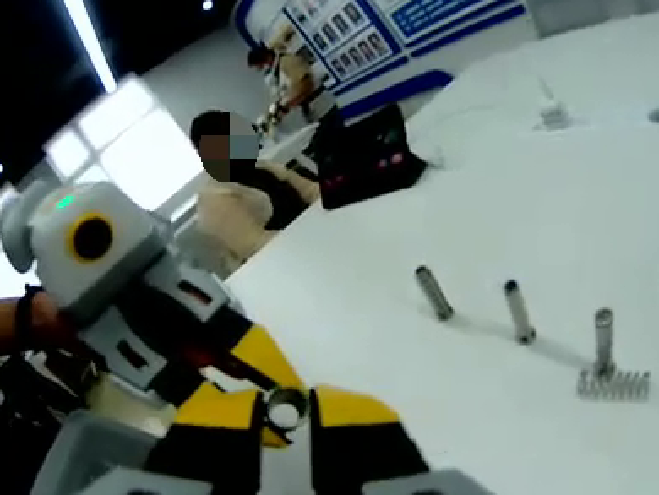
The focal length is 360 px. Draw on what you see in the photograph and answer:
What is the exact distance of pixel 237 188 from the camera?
3.629 feet

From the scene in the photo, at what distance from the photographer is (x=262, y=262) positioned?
0.716 meters

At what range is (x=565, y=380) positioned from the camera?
0.619 ft

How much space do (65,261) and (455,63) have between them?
9.312 ft

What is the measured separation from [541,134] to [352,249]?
0.341 m

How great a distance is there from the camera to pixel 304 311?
468mm

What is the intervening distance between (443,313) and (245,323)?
203 millimetres

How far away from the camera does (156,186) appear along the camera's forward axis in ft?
12.989

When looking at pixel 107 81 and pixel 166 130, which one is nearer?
pixel 107 81

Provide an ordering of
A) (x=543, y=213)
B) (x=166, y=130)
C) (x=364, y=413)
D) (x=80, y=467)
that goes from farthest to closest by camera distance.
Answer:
(x=166, y=130) > (x=543, y=213) > (x=80, y=467) > (x=364, y=413)

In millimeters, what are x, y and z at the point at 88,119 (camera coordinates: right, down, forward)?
(-2972, -1581, 3467)

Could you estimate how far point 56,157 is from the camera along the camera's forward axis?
132.82 inches

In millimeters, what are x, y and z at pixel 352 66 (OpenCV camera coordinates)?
(264, -1781, 3198)

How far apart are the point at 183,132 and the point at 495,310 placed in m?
4.447

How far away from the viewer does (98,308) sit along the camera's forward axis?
6.59 inches

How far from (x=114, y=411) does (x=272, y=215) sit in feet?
7.662

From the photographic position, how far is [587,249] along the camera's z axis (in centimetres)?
25.5

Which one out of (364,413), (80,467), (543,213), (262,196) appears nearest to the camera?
(364,413)

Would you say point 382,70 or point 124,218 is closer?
point 124,218

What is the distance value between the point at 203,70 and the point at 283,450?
4694 mm

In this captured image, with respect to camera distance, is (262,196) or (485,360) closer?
(485,360)

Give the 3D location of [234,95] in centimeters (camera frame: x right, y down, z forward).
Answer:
(-120.5, -196.5, 416.6)

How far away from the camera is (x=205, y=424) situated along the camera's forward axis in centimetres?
7.7
